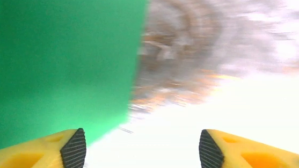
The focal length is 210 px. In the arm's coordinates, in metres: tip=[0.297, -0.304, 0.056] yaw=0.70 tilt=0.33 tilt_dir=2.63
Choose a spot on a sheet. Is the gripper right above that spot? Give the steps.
Sheet: pixel (61, 45)
Where the gripper would land: (149, 108)
Offset right in the picture ≈ -0.055 m
Offset up in the picture ≈ 0.040 m
Picture right, in the arm's axes = (cos(yaw), sin(yaw)) = (cos(0.70), sin(0.70)) = (0.765, 0.644)
Picture up, in the arm's axes = (-sin(yaw), cos(yaw)) = (-0.644, 0.765)
Move = offset right · picture right + offset up · picture up = -0.055 · (0.765, 0.644) + 0.040 · (-0.644, 0.765) = (-0.068, -0.005) m
Target = tip + move = (0.297, -0.304) + (-0.068, -0.005) = (0.229, -0.309) m
Length of the move = √((-0.068)² + (-0.005)²) = 0.068 m
Lined up (within 0.02 m)? 0.068 ≥ 0.02, so no
